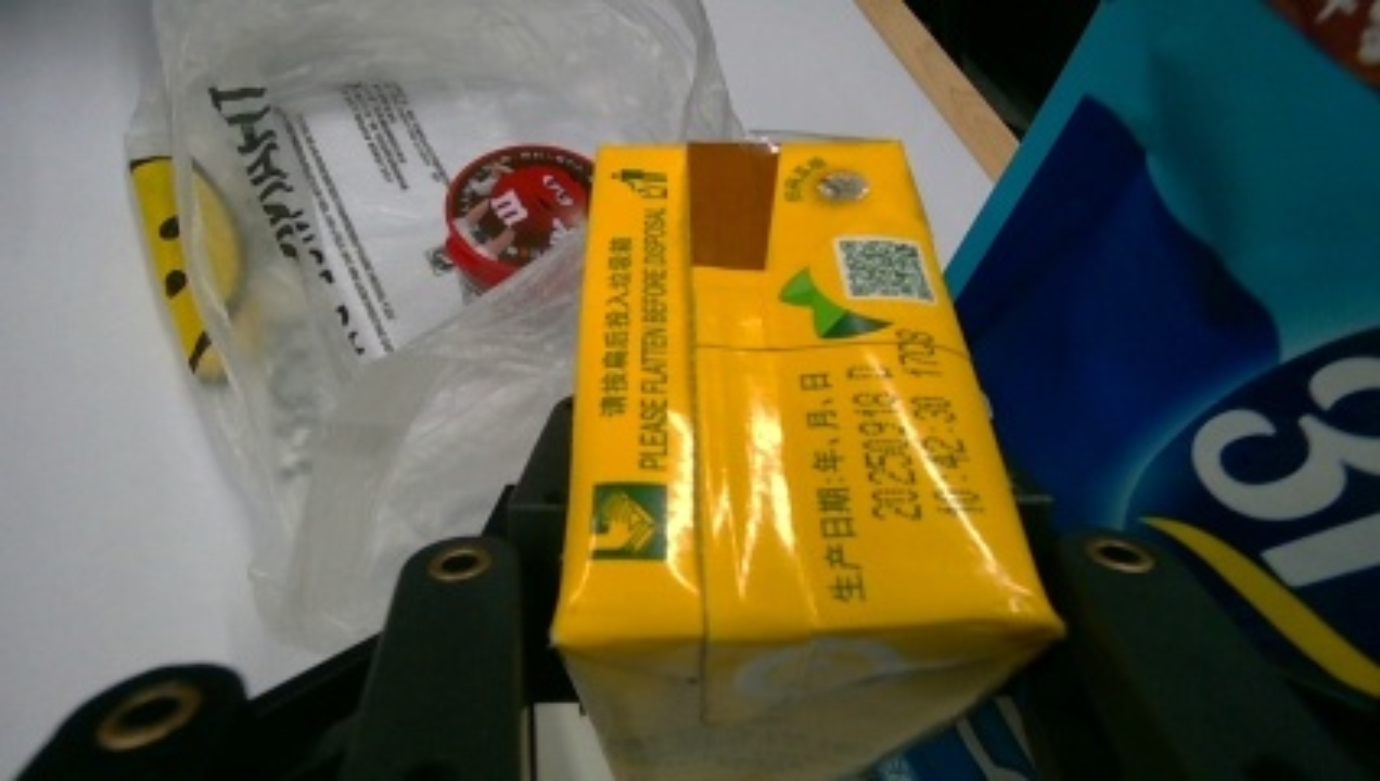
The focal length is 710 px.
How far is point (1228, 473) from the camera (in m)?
0.098
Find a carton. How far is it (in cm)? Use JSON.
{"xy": [782, 424], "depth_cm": 7.3}
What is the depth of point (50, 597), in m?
0.236
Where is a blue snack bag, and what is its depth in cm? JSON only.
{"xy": [1173, 327], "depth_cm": 10.3}
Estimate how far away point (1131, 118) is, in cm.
10.5
